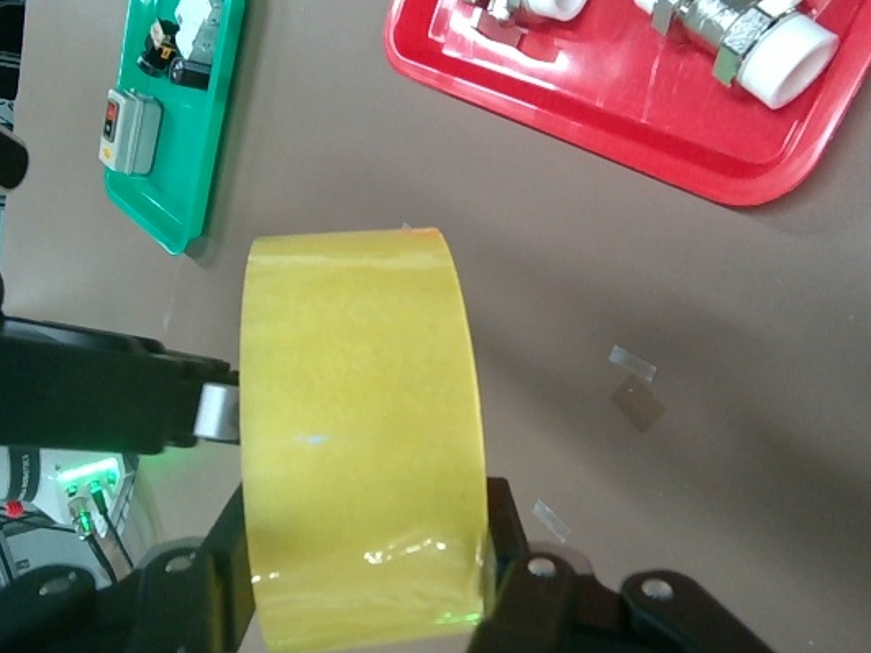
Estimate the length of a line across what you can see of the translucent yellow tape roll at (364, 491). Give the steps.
Physical size ≈ 4.6 cm
Edge pixels: (244, 449), (481, 431)
Size in pixels = sqrt((481 - 244)^2 + (449 - 431)^2) = 238 px
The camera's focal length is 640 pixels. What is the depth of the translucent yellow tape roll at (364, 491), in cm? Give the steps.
Distance from the camera = focal length * physical size / size in pixels = 640 * 4.6 / 238 = 12.4 cm
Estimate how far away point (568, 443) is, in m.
0.432
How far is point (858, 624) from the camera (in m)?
0.320
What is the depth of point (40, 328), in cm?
23.2
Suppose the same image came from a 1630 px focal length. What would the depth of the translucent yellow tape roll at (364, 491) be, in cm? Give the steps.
Distance from the camera = focal length * physical size / size in pixels = 1630 * 4.6 / 238 = 31.5 cm
